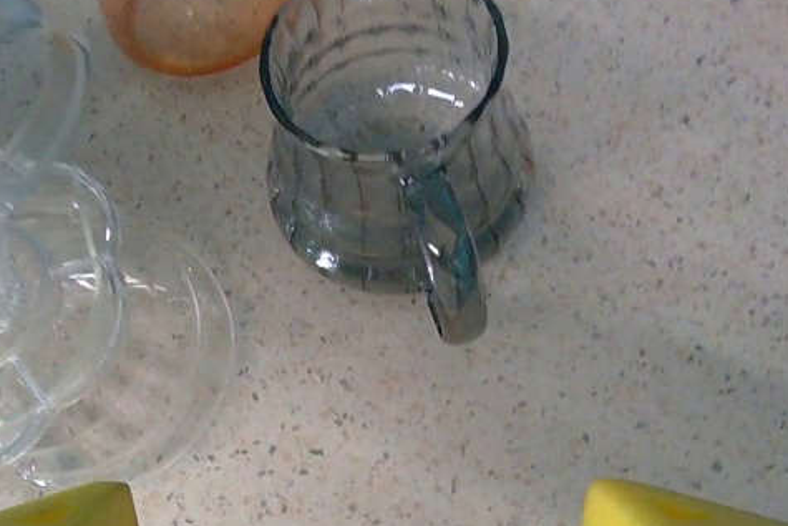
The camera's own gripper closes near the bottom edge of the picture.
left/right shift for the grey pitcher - Right by 1.4 cm.
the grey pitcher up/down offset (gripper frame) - Up by 1.6 cm.
